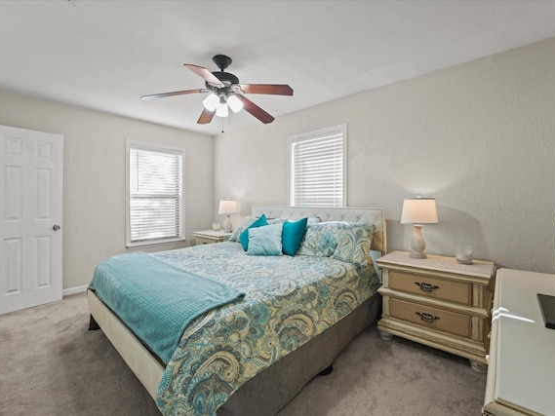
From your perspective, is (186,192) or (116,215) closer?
(116,215)

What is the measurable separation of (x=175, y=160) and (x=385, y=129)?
3.53m

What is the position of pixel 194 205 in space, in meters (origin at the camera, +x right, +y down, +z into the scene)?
(-1.54, -0.06, 5.09)

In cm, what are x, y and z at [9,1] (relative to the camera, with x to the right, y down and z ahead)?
(-174, -135, 182)

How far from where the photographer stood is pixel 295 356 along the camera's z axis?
1735 mm

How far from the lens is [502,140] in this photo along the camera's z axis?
2.29 meters

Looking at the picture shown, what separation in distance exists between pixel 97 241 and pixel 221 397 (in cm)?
355

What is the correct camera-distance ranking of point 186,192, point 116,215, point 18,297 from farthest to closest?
point 186,192 → point 116,215 → point 18,297

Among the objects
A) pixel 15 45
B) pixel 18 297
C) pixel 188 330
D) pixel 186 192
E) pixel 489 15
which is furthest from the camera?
pixel 186 192

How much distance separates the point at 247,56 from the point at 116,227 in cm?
322

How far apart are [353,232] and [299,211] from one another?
3.57 feet

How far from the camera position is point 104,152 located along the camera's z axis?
13.2ft

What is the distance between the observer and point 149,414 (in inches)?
65.0

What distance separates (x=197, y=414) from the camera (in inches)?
49.1

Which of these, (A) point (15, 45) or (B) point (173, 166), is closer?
(A) point (15, 45)

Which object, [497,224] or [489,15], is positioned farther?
[497,224]

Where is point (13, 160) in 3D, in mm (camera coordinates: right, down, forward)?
(-3037, -551, 3214)

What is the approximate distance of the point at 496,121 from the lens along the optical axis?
2.31 meters

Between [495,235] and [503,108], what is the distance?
3.65 ft

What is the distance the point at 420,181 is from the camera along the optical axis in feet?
9.02

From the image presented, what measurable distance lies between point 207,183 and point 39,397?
12.6 ft

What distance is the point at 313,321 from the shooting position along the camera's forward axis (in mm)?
1883

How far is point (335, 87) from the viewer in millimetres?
3031
